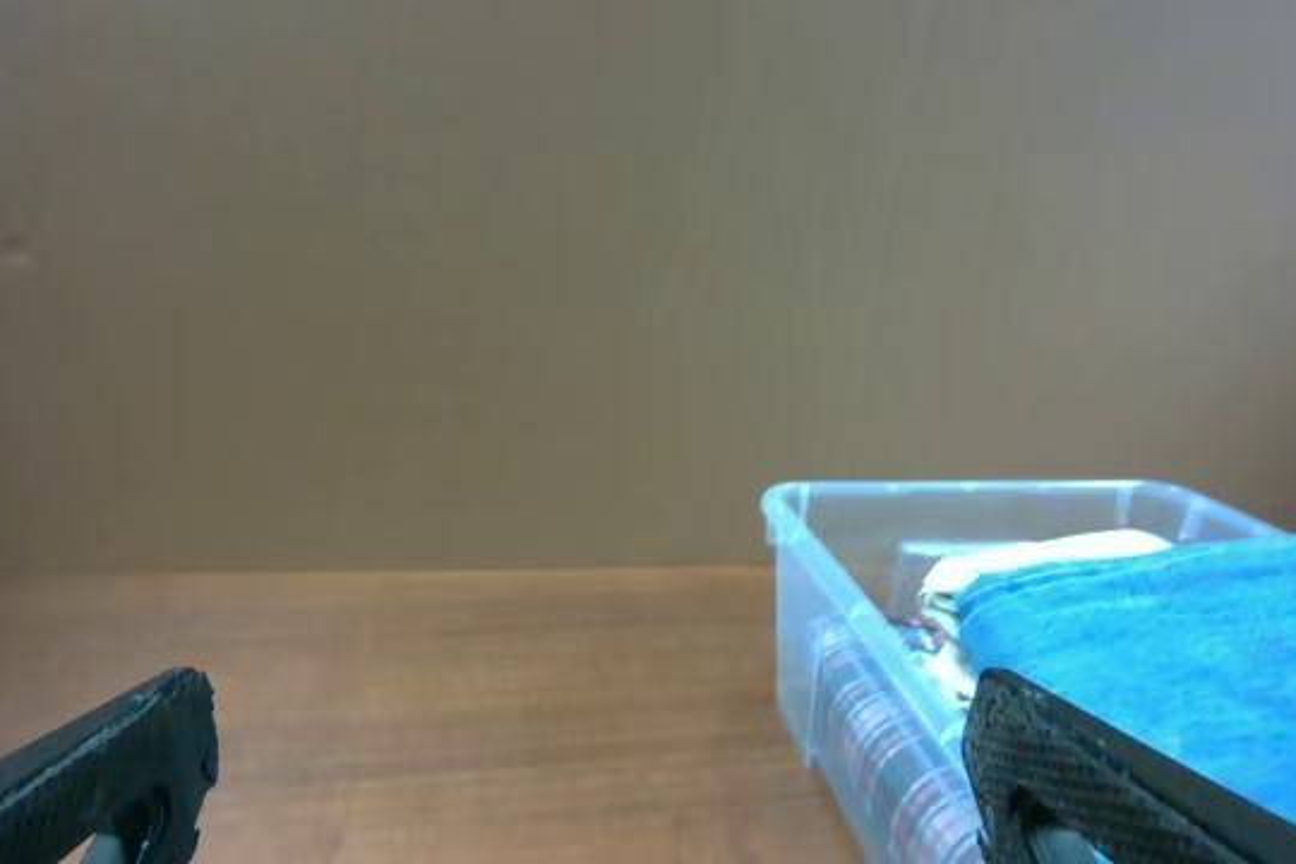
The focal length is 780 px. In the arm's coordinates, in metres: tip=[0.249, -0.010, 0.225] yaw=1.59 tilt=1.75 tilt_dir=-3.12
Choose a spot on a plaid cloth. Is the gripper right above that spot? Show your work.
Plaid cloth: pixel (891, 769)
Spot straight below the gripper: below the image
Gap right in the image ≈ 0.135 m
Gap up in the image ≈ 0.201 m
Image right, in the arm's axes = (cos(yaw), sin(yaw)) = (cos(1.59), sin(1.59)) = (-0.019, 1.000)
Image up, in the arm's axes = (-sin(yaw), cos(yaw)) = (-1.000, -0.019)
Move = gap right * image right + gap up * image up = 0.135 * (-0.019, 1.000) + 0.201 * (-1.000, -0.019) = (-0.204, 0.131) m
New position = tip + move = (0.249, -0.010) + (-0.204, 0.131) = (0.045, 0.121) m
Length of the move = sqrt((-0.204)^2 + 0.131^2) = 0.242 m
Lined up (within 0.02 m)? 0.242 >= 0.02, so no
